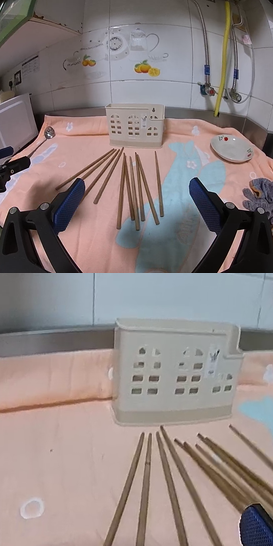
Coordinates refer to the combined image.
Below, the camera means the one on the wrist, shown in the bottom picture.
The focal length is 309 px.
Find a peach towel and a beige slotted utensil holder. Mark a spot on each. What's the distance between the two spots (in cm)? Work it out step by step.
Peach towel: pixel (39, 447), depth ≈ 38.7 cm
Beige slotted utensil holder: pixel (176, 379), depth ≈ 41.7 cm
Difference across the image ≈ 20.3 cm
Depth difference = 41.7 − 38.7 = 3.0 cm
Distance = √(difference across the image² + depth difference²) = √(20.3² + 3.0²) = 20.5 cm
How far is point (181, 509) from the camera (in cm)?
30.6
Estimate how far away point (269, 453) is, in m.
0.395
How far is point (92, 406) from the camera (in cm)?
48.5
